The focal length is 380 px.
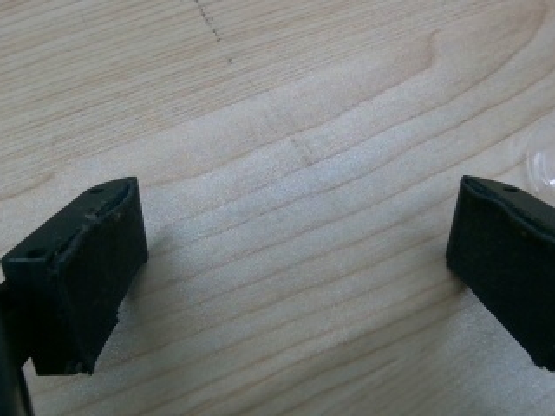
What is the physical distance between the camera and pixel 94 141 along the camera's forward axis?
11.4cm

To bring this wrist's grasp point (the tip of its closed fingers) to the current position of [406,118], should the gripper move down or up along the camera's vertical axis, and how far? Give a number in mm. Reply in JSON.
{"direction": "up", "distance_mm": 30}

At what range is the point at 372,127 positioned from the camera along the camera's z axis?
4.64 inches

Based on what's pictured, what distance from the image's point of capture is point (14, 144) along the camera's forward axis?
0.369 ft

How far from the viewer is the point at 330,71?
0.415 ft

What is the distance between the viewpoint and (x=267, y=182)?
4.30 inches

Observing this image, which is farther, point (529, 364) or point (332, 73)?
point (332, 73)

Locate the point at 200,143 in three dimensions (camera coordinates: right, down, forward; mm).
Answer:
(-23, -20, 114)

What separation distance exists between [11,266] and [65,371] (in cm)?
2.2

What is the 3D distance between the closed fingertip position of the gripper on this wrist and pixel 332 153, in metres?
0.020

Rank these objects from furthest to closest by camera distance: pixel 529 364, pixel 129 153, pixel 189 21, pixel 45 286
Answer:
pixel 189 21 → pixel 129 153 → pixel 529 364 → pixel 45 286

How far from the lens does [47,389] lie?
0.086 meters

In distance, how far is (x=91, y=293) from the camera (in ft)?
0.230

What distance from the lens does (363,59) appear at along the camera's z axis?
0.424 ft

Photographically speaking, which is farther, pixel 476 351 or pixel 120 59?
pixel 120 59

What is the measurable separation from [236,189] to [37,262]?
2.25 inches

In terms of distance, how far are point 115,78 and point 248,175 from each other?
58 millimetres

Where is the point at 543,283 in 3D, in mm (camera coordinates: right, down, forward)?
(47, 13, 67)

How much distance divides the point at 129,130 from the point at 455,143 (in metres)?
0.101

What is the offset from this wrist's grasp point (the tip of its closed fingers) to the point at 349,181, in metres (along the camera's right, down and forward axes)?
(0.013, -0.010, -0.002)

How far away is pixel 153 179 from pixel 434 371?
0.294ft

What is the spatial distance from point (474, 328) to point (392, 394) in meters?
0.027

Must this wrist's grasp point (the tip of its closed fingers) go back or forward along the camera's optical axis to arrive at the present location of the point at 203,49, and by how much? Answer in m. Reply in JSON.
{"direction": "forward", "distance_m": 0.018}

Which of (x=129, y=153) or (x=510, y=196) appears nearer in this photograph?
(x=510, y=196)

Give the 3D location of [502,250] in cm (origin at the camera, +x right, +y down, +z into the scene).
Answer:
(4.5, 0.9, 7.6)

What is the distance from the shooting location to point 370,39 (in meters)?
0.133

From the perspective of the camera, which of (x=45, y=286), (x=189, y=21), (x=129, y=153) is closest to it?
(x=45, y=286)
